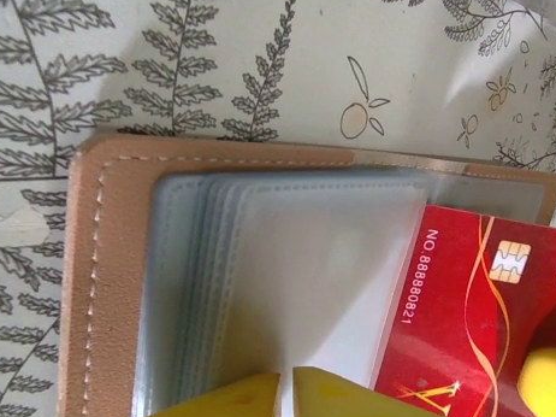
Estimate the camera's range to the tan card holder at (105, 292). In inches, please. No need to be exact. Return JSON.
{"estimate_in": 3}
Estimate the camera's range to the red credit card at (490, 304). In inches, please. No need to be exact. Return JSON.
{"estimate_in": 5}
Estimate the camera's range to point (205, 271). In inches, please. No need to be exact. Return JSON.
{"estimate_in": 3}
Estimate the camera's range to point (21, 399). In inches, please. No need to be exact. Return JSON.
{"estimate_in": 3}
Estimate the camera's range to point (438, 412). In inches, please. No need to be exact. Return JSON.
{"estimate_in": 5}
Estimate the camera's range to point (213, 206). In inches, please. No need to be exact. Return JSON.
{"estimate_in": 3}
